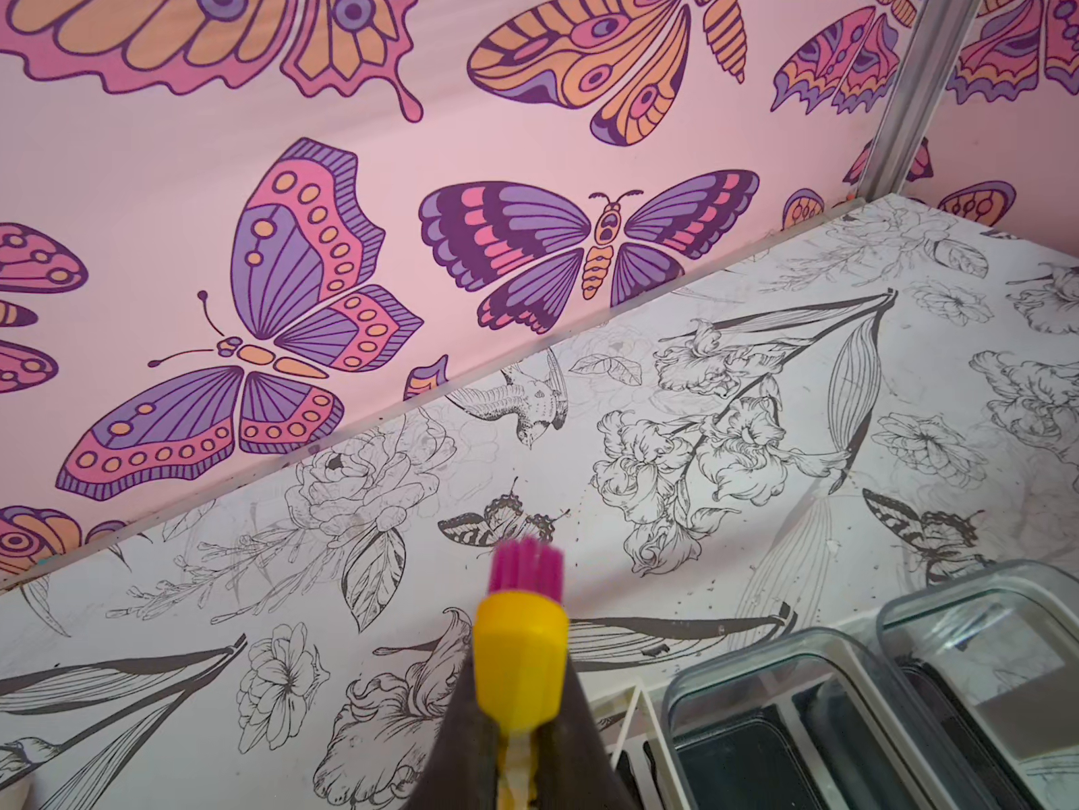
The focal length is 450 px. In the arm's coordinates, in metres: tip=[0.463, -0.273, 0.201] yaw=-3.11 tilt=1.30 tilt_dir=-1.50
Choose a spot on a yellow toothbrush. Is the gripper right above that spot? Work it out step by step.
Yellow toothbrush: pixel (518, 652)
Spot straight below the gripper: (521, 654)
Gap right in the picture ~ 0.004 m
Gap up in the picture ~ -0.009 m
Picture right, in the arm's axes = (cos(yaw), sin(yaw)) = (cos(-3.11), sin(-3.11)) = (-1.000, -0.032)
Picture up, in the arm's axes = (-sin(yaw), cos(yaw)) = (0.032, -1.000)
Move = gap right * picture right + gap up * picture up = 0.004 * (-1.000, -0.032) + (-0.009) * (0.032, -1.000) = (-0.004, 0.009) m
Goal = tip + move = (0.463, -0.273) + (-0.004, 0.009) = (0.459, -0.264) m
Length of the move = sqrt((-0.004)**2 + 0.009**2) = 0.010 m
Lined up (within 0.02 m)? 0.010 < 0.02, so yes
